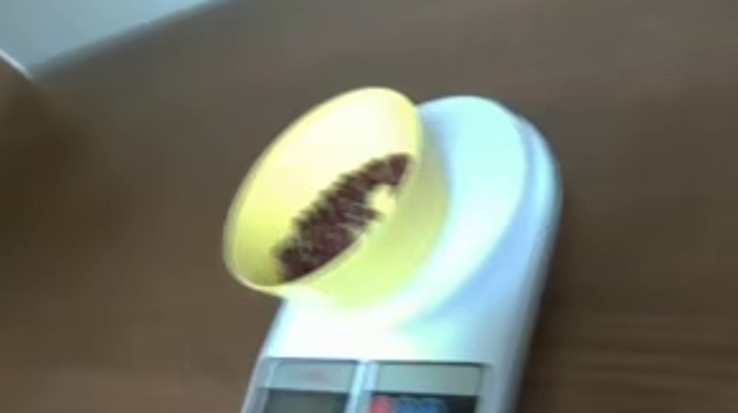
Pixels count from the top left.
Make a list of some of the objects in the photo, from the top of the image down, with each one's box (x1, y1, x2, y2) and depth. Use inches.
- yellow bowl: [223, 89, 446, 304], 17.5 in
- red beans: [276, 155, 411, 281], 17.5 in

